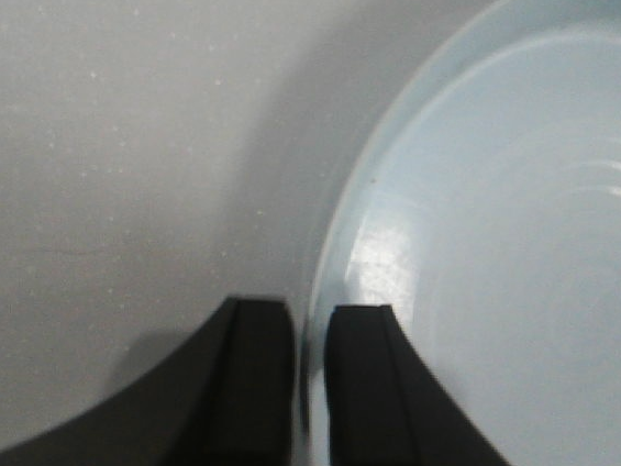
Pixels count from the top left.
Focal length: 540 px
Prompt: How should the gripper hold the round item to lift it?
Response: Pinch the rim gently and keep it level

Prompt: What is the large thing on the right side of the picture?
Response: A pale round dish, likely a plate

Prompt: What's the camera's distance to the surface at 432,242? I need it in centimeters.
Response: 13.5 centimeters

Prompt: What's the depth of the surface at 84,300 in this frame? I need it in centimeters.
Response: 11.3 centimeters

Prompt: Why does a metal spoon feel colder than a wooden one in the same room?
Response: Metal conducts heat away from your hand faster than wood does.

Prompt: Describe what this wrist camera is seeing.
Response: A smooth, pale bluish-white round object with a raised rim fills the right side, resting on a grey speckled surface. Two dark, blurry gripper fingers reach up from the bottom, one on either side of the rim. The whole view is rather soft and out of focus.

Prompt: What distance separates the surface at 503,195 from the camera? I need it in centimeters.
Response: 14.0 centimeters

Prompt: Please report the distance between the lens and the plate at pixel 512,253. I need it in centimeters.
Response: 14.2 centimeters

